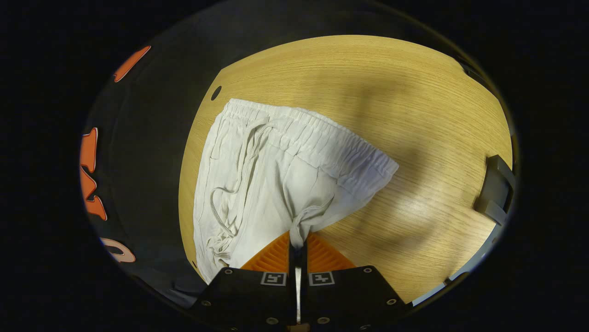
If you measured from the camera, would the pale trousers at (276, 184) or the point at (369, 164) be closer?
The nearer one is the point at (369, 164).
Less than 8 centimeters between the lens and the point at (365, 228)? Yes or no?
no
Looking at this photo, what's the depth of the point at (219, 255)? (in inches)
The camera is 8.5 inches from the point at (219, 255).
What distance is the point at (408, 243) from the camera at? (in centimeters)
I'd estimate 8.7 centimeters.
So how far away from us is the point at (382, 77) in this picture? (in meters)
0.112 meters, roughly.
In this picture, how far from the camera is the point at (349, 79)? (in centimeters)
Roughly 13.6 centimeters.
